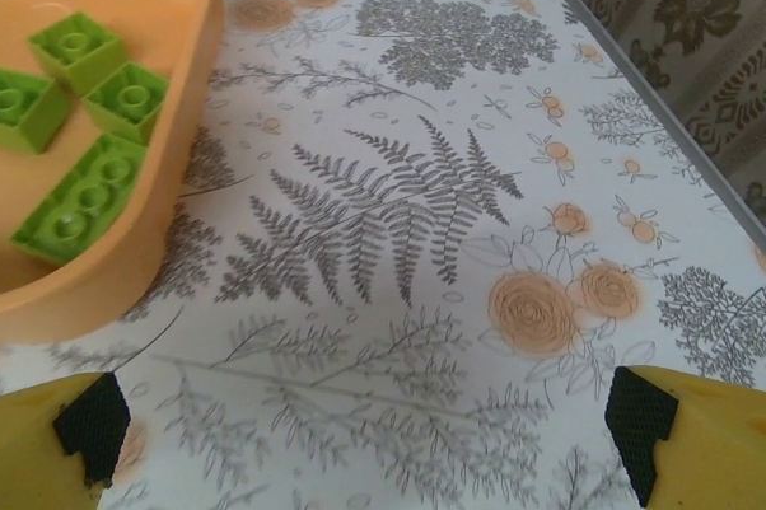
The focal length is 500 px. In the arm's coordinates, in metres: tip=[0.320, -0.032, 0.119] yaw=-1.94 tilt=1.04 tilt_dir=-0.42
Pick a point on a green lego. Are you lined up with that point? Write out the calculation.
Green lego: at (15, 110)
Going straight down, the gripper lands at: (341, 464)
Error right in the image ~ -0.150 m
Error up in the image ~ 0.137 m
Image right, in the arm's axes = (cos(yaw), sin(yaw)) = (cos(-1.94), sin(-1.94)) = (-0.361, -0.933)
Image up, in the arm's axes = (-sin(yaw), cos(yaw)) = (0.933, -0.361)
Move = error right * image right + error up * image up = -0.150 * (-0.361, -0.933) + 0.137 * (0.933, -0.361) = (0.182, 0.090) m
Goal = tip + move = (0.320, -0.032) + (0.182, 0.090) = (0.502, 0.058) m
Length of the move = sqrt(0.182**2 + 0.090**2) = 0.203 m
Lined up (within 0.02 m)? 0.203 >= 0.02, so no
